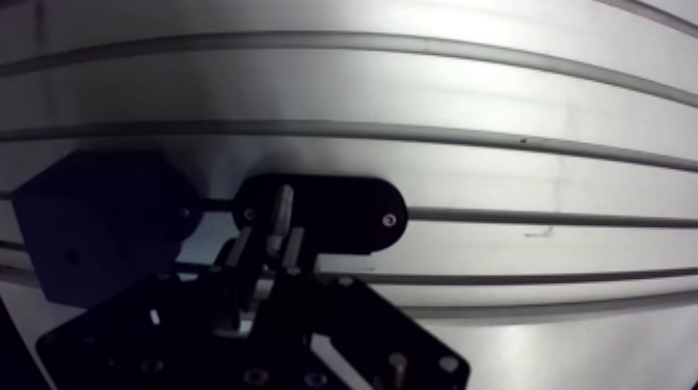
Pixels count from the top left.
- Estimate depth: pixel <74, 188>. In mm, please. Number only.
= 172
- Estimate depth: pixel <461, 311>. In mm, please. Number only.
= 272
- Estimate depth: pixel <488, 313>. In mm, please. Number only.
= 271
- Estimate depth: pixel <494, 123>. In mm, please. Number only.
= 215
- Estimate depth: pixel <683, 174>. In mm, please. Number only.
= 225
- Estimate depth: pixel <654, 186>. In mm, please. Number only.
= 230
